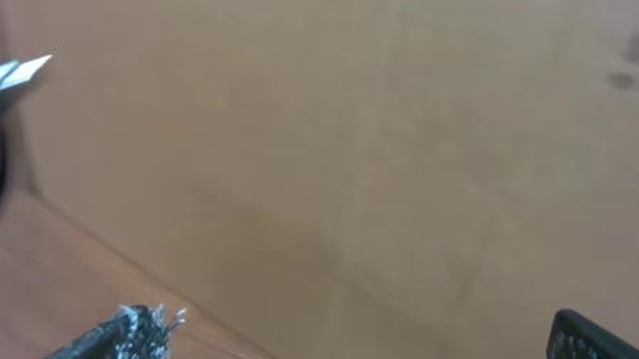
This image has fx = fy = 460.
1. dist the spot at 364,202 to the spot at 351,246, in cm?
6.3 cm
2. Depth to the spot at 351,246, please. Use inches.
20.4 in
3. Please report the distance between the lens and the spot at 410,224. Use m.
0.459 m
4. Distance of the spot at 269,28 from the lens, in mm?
465 mm
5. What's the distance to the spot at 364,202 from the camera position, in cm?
48.3 cm
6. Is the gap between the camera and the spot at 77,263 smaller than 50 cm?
no
